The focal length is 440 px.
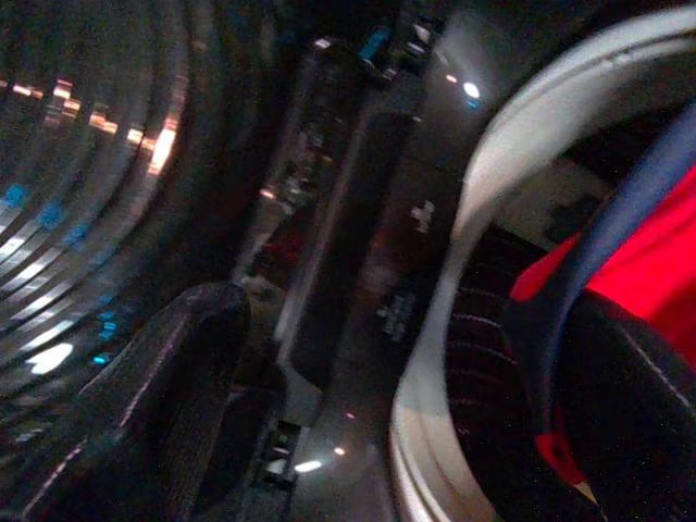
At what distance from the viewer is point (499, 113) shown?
366 millimetres

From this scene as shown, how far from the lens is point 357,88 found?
30.0 centimetres

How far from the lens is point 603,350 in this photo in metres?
0.075

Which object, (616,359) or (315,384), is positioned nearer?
(616,359)

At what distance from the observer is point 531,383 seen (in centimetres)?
9.0

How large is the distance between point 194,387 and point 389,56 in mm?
295

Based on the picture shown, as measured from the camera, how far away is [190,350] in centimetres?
7.2

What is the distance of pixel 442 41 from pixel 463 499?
0.364 meters

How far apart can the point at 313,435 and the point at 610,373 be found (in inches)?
11.89

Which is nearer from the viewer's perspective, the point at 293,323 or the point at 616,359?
the point at 616,359

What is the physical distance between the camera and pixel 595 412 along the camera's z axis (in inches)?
3.03

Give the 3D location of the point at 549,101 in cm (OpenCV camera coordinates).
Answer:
(17.1, -13.7, 38.0)

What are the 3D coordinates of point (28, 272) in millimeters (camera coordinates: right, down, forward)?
(-258, 10, 351)

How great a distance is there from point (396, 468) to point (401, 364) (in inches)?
3.41

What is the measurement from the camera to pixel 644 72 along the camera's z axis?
1.140 ft

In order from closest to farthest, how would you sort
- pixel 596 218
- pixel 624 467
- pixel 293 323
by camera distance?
pixel 624 467 → pixel 596 218 → pixel 293 323

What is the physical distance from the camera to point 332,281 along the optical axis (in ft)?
1.083
